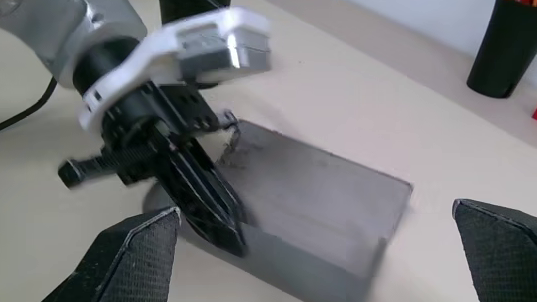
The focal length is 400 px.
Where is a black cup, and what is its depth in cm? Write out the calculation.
Pixel: (498, 72)
Edges: (499, 97), (531, 6)
Size in pixels = √((531 − 499)² + (97 − 6)²) = 96 px
Actual size ≈ 11.3 cm
Depth = focal length × actual size ÷ size in pixels = 400 × 11.3 ÷ 96 = 47.1 cm
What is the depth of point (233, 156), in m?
0.308
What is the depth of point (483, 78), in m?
0.523
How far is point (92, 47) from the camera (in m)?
0.229
